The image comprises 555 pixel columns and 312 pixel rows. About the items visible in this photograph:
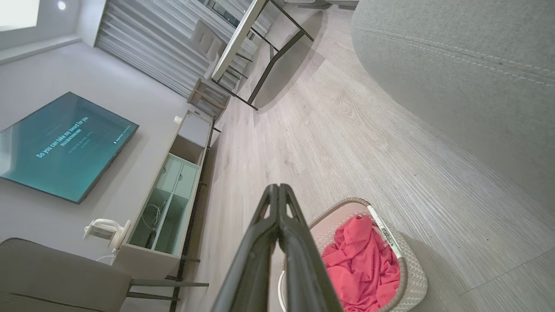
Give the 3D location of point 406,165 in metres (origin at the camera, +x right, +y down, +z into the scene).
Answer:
(0.345, 0.027, 0.565)

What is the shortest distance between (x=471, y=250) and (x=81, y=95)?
382.2 centimetres

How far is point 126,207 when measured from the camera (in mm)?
2056

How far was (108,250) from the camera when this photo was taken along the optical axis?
1.715 metres

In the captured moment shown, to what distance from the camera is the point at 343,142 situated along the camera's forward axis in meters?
0.813

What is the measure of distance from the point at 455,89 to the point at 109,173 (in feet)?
9.121

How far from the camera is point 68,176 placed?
1850mm

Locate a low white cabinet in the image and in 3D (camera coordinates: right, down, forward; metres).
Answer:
[169,190], at (-0.887, 0.295, 1.765)

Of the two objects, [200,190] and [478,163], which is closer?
[478,163]

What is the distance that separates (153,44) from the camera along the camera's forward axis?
3756 millimetres

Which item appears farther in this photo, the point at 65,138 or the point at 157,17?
the point at 157,17

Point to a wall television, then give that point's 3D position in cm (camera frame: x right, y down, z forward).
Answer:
(65, 147), at (-203.4, -7.9, 201.2)

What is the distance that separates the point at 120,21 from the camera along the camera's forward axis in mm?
3518

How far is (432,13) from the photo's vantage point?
0.243 meters

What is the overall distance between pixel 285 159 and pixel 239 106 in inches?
69.35

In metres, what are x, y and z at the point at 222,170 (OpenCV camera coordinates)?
(-0.522, 0.144, 2.071)

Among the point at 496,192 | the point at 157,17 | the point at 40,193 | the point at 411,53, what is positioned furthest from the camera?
the point at 157,17

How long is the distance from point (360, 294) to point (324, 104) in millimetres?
817

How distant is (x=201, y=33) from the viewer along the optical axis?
346.6 centimetres
